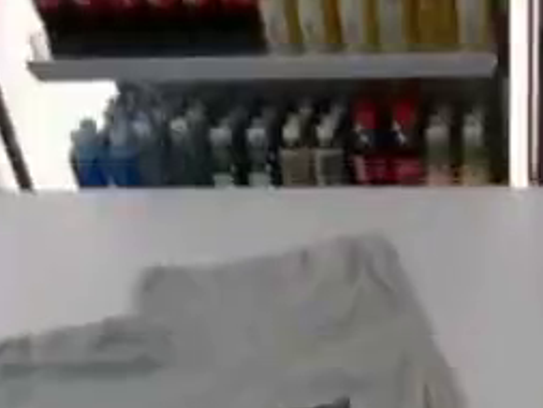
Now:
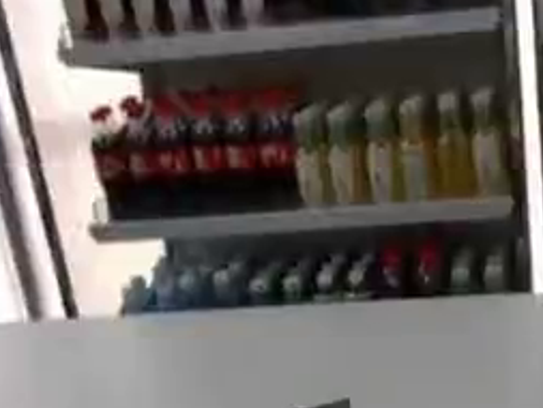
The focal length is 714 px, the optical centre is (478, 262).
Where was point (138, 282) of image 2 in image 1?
[88, 126]
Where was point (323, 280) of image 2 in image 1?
[289, 133]
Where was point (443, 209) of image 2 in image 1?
[421, 63]
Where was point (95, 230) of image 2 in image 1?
[35, 68]
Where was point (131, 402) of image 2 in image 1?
[78, 307]
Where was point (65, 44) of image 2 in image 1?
out of view
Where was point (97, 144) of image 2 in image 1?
out of view
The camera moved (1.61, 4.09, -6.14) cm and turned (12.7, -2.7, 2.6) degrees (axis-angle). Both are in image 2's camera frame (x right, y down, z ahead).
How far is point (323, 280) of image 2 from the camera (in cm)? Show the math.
In image 1: (289, 133)
Lens distortion: small
Without the rotation = (289, 133) rotated by (-12.7, 2.7, -2.6) degrees = (325, 301)
Shift in y = 301 - 280 = 21 px
Pixels from centre = 301 - 262 = 39 px
Depth = (focal length * move down - pixels from centre * move ahead) / shift = (714 * 4.09 - 39 * (-6.14)) / 21 = (2920.26 - (-239.46)) / 21 = 3159.72 / 21 = 150.5 cm
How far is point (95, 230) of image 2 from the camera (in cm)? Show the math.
In image 1: (35, 68)
Lens distortion: too large to triangulate
Estimated depth ~ 148.5 cm
